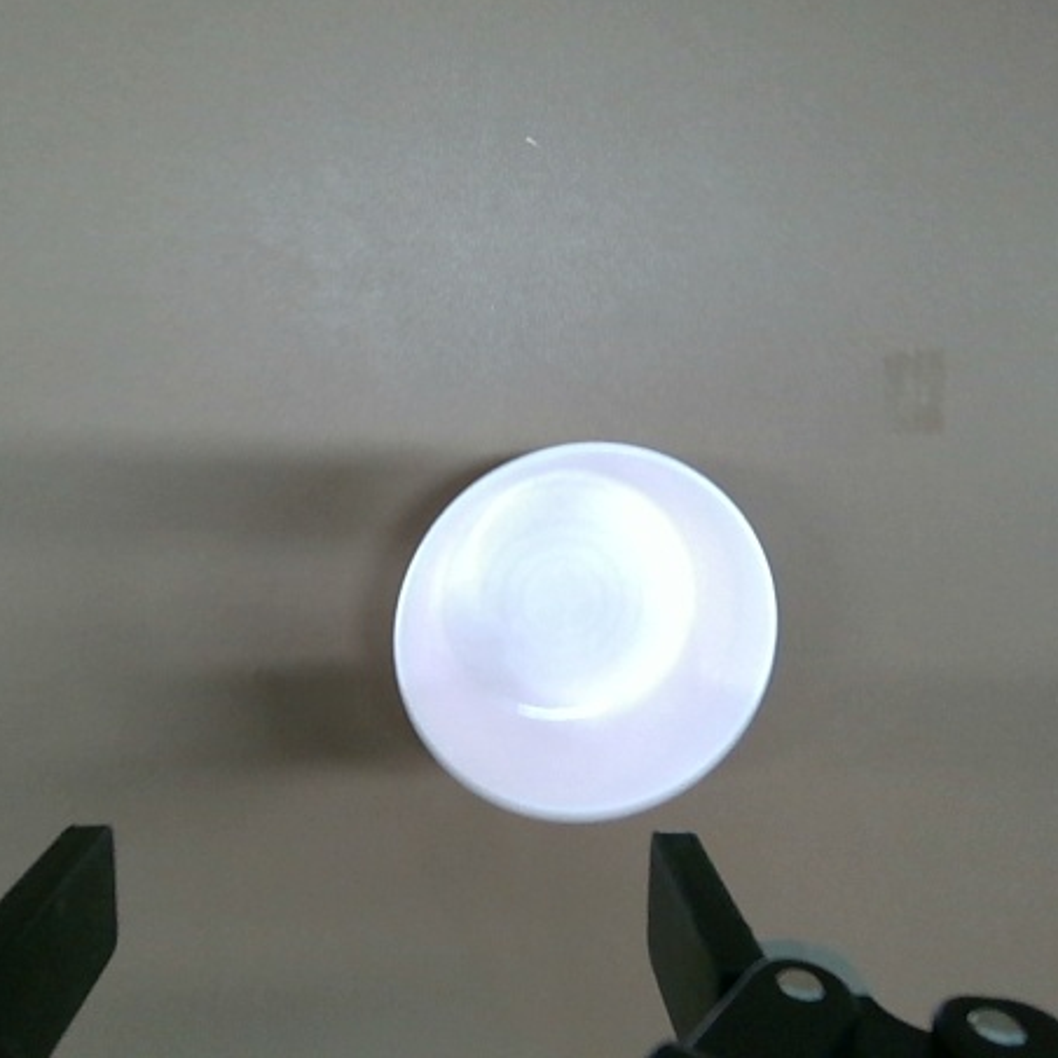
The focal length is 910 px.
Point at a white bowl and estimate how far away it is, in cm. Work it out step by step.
Pixel: (588, 614)
Edges: (394, 631), (775, 631)
Span in the image = 775 − 394 = 381 px
True span ≈ 12.6 cm
Depth = focal length × true span / span in the image = 910 × 12.6 / 381 = 30.1 cm
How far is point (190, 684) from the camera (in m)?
0.317
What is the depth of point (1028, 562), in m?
0.329
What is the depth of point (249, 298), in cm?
29.6
